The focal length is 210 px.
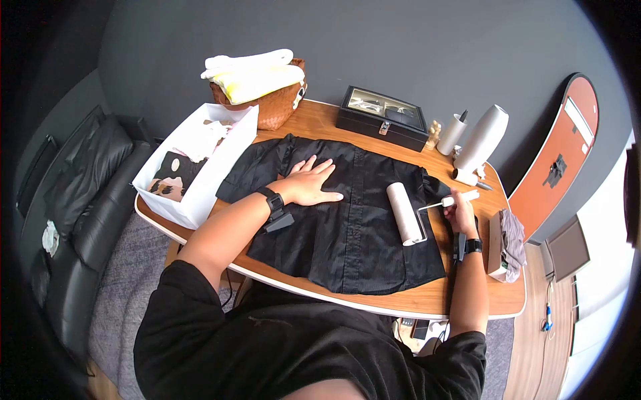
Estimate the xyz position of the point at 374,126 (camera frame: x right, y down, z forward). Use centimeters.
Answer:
(16.3, -23.5, 66.3)

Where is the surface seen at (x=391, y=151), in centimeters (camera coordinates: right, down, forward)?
(21.1, -14.4, 64.3)

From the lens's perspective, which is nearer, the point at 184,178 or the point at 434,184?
the point at 184,178

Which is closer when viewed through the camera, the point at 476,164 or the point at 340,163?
the point at 340,163

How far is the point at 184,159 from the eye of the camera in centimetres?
43.2

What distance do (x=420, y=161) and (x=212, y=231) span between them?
2.086 feet

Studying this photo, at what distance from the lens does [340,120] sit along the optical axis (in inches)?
26.87

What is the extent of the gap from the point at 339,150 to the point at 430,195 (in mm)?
299

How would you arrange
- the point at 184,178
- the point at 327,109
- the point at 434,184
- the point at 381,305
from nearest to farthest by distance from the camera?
the point at 381,305
the point at 184,178
the point at 434,184
the point at 327,109

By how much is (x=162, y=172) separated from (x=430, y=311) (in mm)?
722

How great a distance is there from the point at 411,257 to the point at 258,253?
34.4 centimetres

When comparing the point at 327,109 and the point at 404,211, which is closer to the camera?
the point at 404,211

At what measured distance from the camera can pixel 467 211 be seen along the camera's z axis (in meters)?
0.433

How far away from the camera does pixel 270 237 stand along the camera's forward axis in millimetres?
427

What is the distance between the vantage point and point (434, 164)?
0.650 meters

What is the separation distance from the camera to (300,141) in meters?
0.592

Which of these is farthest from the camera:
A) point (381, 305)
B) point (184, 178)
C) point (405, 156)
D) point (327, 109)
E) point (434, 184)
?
point (327, 109)

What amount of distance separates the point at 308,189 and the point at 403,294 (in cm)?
31.9

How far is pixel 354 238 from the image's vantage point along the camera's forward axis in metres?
0.452

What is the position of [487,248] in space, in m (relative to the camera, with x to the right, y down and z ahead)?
(0.489, 0.163, 0.471)

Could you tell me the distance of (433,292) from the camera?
386mm

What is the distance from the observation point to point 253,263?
0.380 m

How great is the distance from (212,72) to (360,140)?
1.669ft
